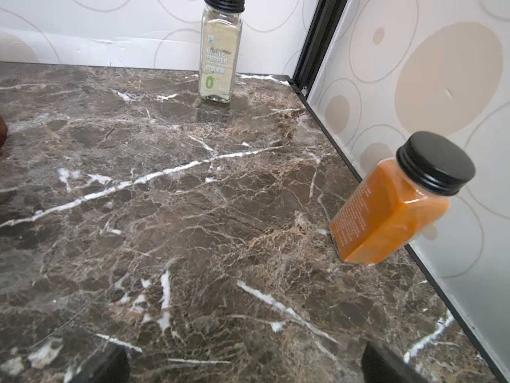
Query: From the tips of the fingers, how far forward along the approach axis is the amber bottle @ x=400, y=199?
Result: 8.6 centimeters
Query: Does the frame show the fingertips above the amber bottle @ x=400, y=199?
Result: no
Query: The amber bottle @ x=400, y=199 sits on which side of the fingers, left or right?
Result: right
